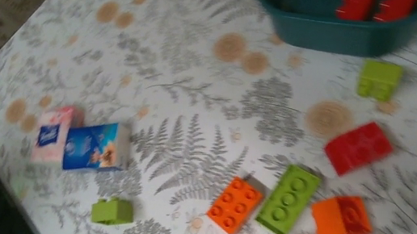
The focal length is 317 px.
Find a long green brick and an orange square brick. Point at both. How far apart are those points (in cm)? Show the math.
Long green brick: pixel (289, 195), depth ~ 29.0 cm
Orange square brick: pixel (236, 205), depth ~ 28.9 cm
Offset in the image plane ~ 4.9 cm
Depth offset = 29.0 - 28.9 = 0.1 cm
Straight-line distance = sqrt(offset in the image plane**2 + depth offset**2) = sqrt(4.9**2 + 0.1**2) = 4.9 cm
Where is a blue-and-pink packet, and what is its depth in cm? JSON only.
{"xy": [82, 146], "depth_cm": 36.7}
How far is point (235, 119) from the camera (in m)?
0.344
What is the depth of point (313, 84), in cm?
32.7
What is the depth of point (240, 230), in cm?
30.3
